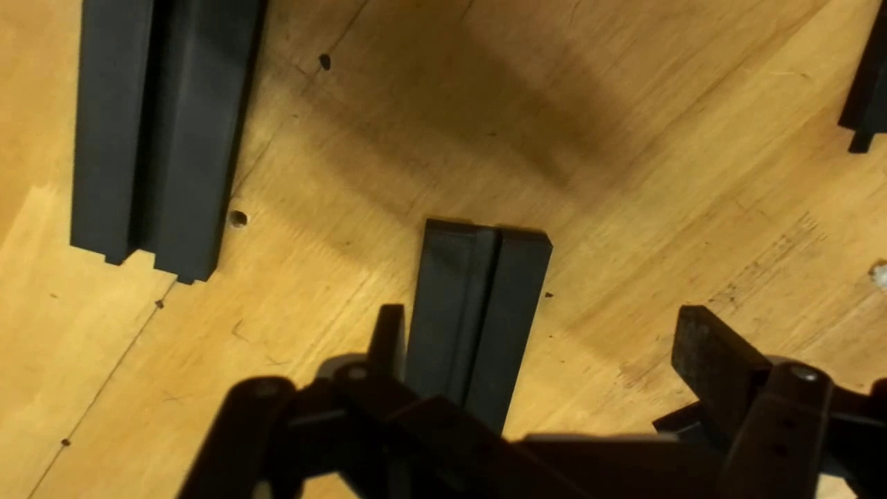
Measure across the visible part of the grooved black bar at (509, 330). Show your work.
Actual size ≈ 2.6 cm
Opposite edges: (483, 325), (529, 334)
Apparent size = √((529 - 483)² + (334 - 325)²) = 47 px
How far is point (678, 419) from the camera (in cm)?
31.7
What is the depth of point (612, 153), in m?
0.247
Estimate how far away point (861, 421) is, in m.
0.110
